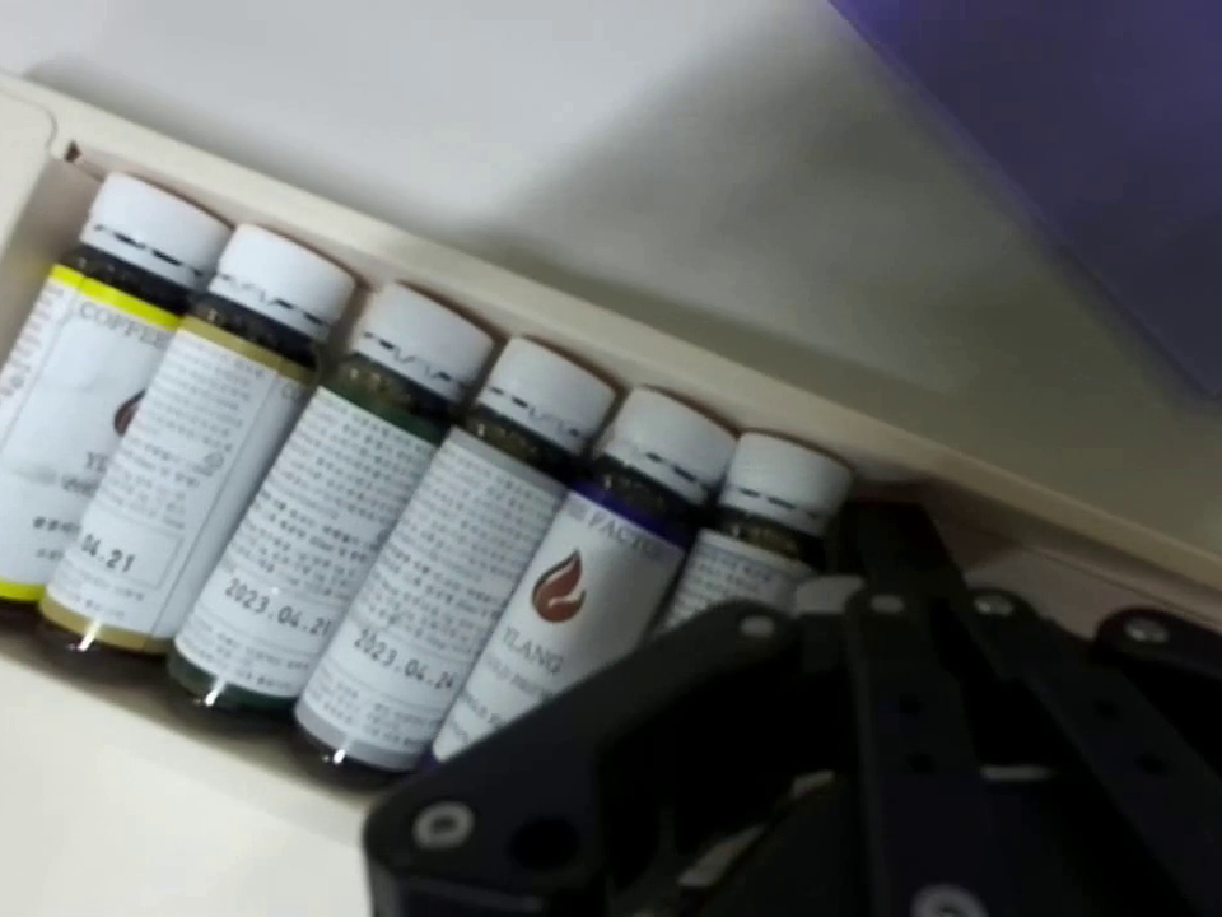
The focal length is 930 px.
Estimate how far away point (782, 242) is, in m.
0.18
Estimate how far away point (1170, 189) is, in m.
0.18
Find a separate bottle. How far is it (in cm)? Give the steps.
Pixel: (232, 383)
Edge pixels: (81, 670), (304, 247)
Size in pixels = √((304 − 81)² + (670 − 247)²) = 478 px
Physical size ≈ 7.9 cm
Distance = focal length × physical size ÷ size in pixels = 930 × 7.9 ÷ 478 = 15.4 cm
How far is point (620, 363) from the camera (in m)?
0.16
